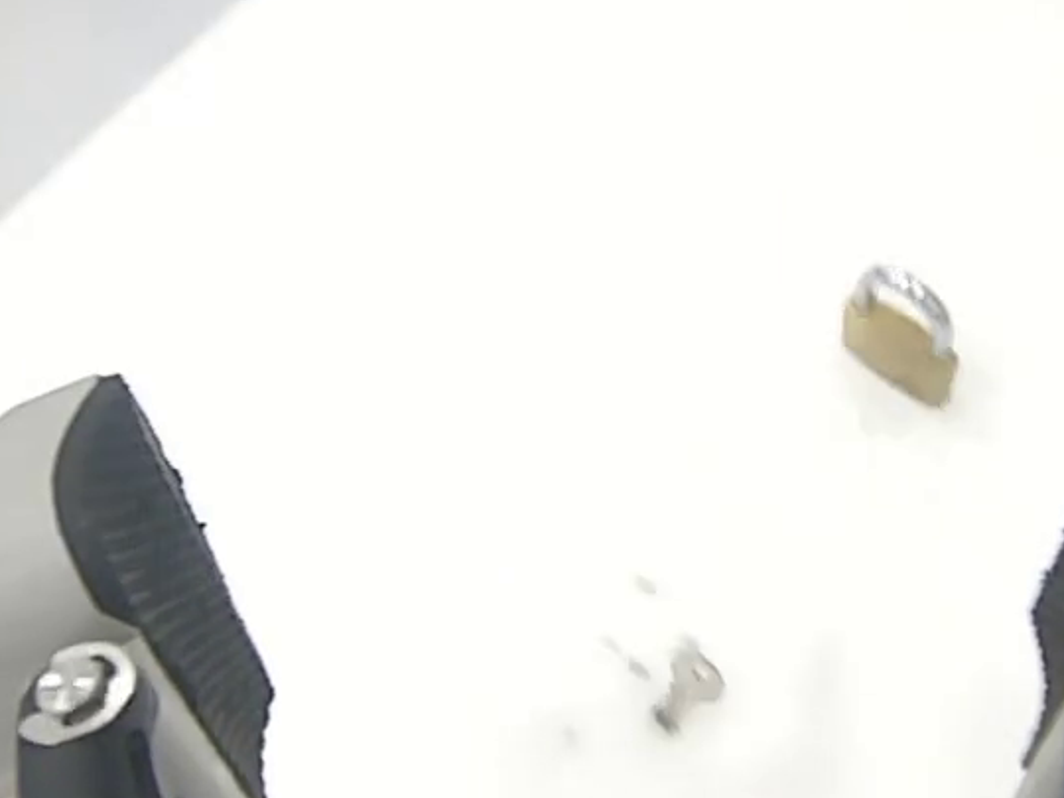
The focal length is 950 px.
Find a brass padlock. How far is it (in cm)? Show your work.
Pixel: (899, 326)
Endpoints: (852, 295), (956, 365)
Size in the image = sqrt((956 - 852)**2 + (365 - 295)**2) = 125 px
Real size ~ 4.2 cm
Distance = focal length * real size / size in the image = 950 * 4.2 / 125 = 31.9 cm
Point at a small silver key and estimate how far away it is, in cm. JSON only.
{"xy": [696, 680], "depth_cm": 31.6}
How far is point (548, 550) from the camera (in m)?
0.344
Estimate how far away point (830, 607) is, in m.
0.321
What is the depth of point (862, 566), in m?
0.324
